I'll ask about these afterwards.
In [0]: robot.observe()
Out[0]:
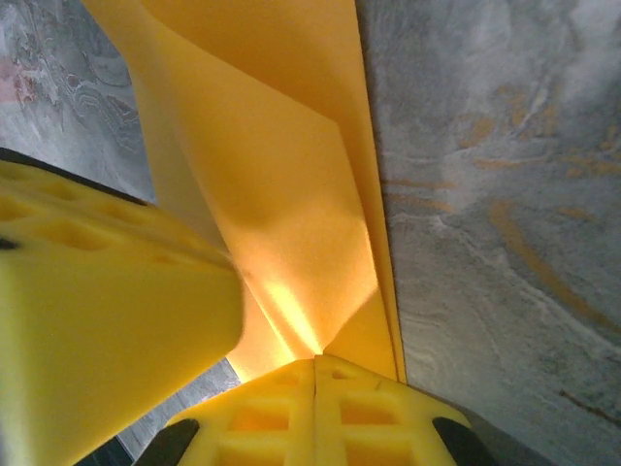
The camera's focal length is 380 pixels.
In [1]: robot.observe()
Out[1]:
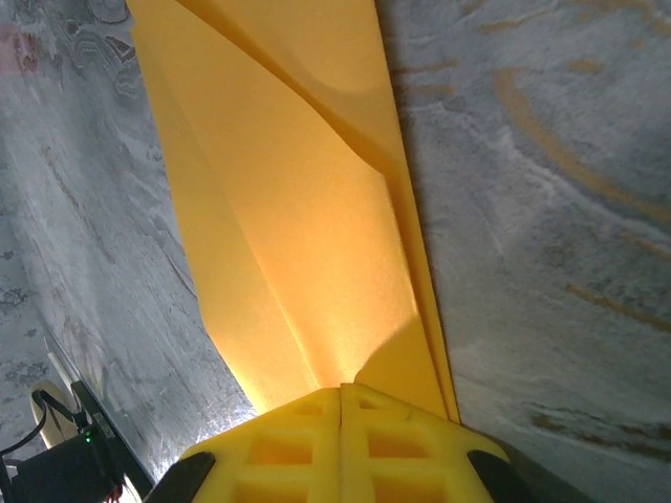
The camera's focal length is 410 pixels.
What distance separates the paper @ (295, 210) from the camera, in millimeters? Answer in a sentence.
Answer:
The distance between the lens and the paper @ (295, 210) is 86 millimeters.
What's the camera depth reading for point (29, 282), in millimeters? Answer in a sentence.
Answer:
The camera is separated from point (29, 282) by 529 millimeters.
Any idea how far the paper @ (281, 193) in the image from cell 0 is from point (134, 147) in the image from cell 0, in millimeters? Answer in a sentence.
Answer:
The estimated distance from point (134, 147) in the image from cell 0 to the paper @ (281, 193) in the image from cell 0 is 86 millimeters.
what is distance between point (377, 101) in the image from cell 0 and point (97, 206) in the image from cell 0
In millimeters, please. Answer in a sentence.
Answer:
The real-world distance between point (377, 101) in the image from cell 0 and point (97, 206) in the image from cell 0 is approximately 60 millimeters.
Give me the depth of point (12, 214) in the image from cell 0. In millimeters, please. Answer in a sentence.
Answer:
From the lens, point (12, 214) in the image from cell 0 is about 63 millimeters away.
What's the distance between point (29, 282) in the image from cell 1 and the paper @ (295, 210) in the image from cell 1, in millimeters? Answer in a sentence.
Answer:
The segment joining point (29, 282) in the image from cell 1 and the paper @ (295, 210) in the image from cell 1 has a length of 594 millimeters.
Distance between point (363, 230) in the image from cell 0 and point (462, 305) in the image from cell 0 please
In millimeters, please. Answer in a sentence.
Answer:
The straight-line distance between point (363, 230) in the image from cell 0 and point (462, 305) in the image from cell 0 is 22 millimeters.
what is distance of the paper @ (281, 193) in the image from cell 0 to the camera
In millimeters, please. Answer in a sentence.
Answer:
The paper @ (281, 193) in the image from cell 0 is at a depth of 83 millimeters.
